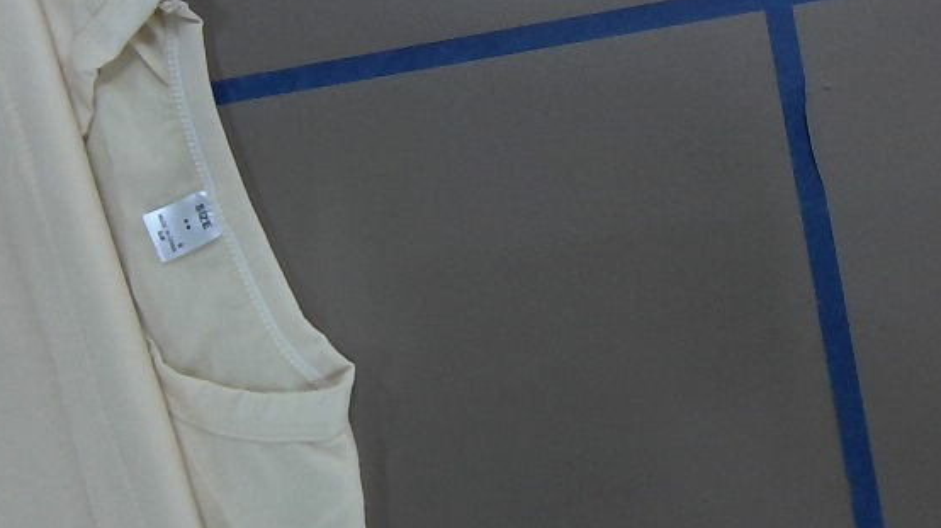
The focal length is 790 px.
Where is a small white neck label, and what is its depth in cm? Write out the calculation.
Pixel: (182, 224)
Edges: (151, 240), (213, 213)
Size in pixels = √((213 − 151)² + (240 − 213)²) = 68 px
Real size ≈ 2.6 cm
Distance = focal length × real size / size in pixels = 790 × 2.6 / 68 = 30.2 cm
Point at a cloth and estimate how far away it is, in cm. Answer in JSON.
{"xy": [152, 435], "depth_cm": 29.6}
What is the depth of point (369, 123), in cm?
30.5
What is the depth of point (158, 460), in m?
0.295
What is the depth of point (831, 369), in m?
0.279
